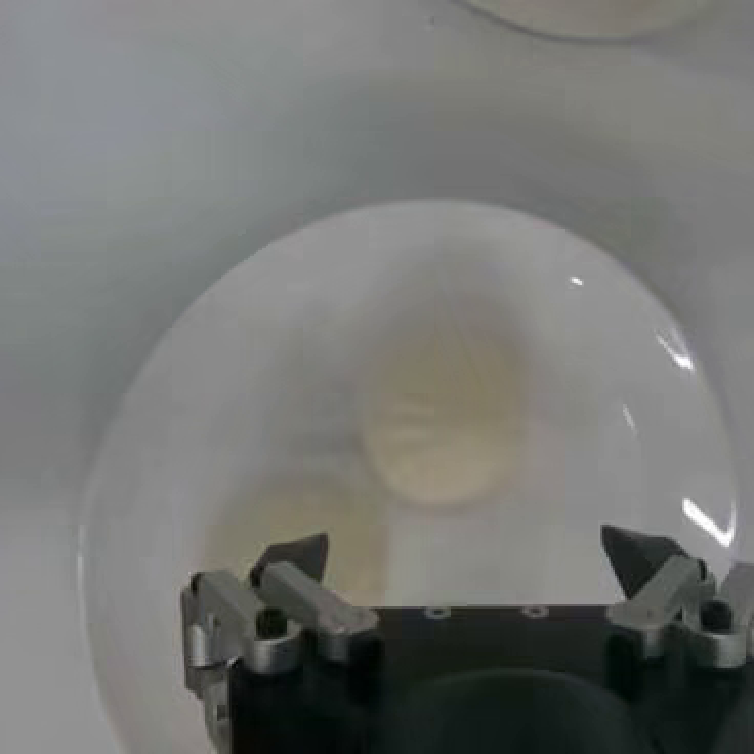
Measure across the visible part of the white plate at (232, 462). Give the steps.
True size ≈ 28.7 cm
Edges: (85, 548), (680, 338)
Size in the image = √((680 − 85)² + (548 − 338)²) = 631 px
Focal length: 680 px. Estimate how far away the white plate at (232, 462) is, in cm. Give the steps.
Distance = focal length × true size / size in the image = 680 × 28.7 / 631 = 30.9 cm
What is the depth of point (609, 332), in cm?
33.4
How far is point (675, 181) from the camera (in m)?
0.356
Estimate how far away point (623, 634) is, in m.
0.153
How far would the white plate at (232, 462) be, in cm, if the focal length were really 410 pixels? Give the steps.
Distance = focal length × true size / size in the image = 410 × 28.7 / 631 = 18.6 cm
